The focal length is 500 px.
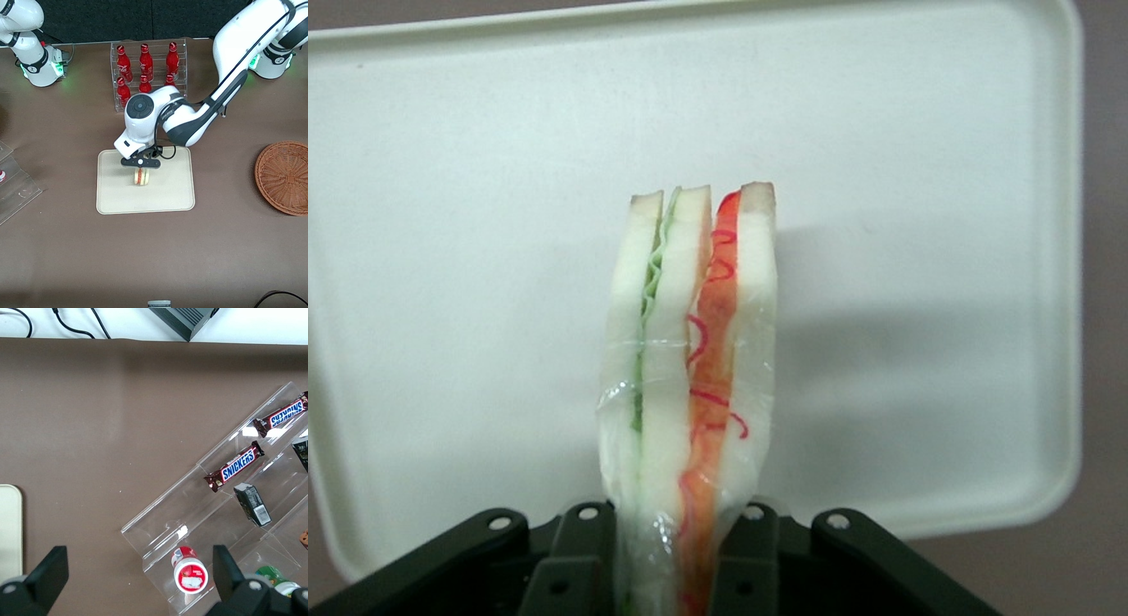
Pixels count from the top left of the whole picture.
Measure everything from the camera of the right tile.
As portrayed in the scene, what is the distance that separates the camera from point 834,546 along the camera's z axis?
0.10m

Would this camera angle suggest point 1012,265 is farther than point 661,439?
Yes

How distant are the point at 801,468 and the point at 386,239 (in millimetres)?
236

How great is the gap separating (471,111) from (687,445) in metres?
0.20

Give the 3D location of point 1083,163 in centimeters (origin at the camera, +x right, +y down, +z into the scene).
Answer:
(18.1, -7.6, 24.7)

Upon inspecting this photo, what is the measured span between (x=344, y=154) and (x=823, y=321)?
24.2 centimetres

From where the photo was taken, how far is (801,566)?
4.17 inches

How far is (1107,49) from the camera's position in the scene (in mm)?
240

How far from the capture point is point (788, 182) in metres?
0.24

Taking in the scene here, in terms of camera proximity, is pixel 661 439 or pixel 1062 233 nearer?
pixel 661 439

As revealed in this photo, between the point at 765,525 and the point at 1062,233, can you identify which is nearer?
the point at 765,525

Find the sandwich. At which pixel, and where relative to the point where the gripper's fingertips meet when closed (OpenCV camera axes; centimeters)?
(690, 387), offset (0.4, -3.4, -3.6)

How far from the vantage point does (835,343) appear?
0.26 metres

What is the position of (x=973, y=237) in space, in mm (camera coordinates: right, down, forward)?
(127, -39, 250)

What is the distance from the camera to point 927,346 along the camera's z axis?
0.26m

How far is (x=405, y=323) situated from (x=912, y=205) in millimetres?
258

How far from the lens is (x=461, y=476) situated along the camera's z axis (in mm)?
256

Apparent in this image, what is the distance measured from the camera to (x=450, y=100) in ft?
0.75
